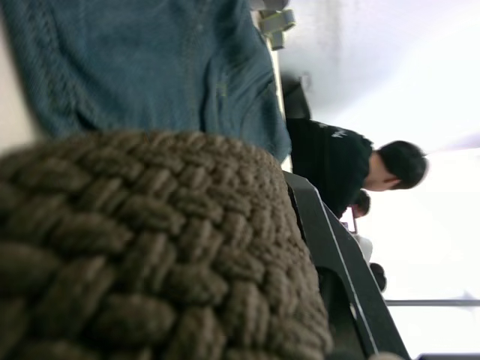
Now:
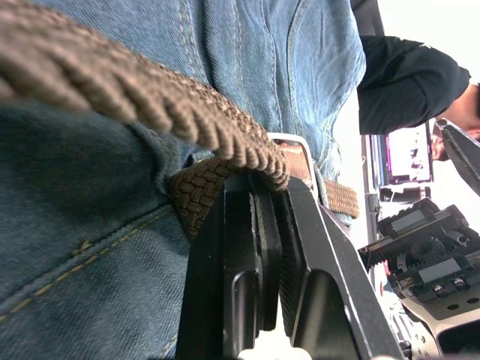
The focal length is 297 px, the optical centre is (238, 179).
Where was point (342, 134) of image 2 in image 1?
hidden
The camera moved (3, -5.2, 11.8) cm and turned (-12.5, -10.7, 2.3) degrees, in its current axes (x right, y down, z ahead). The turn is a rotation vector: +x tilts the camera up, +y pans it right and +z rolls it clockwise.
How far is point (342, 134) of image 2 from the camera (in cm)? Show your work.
Match in image 1: hidden, so can't triangulate
Depth ≈ 41.1 cm
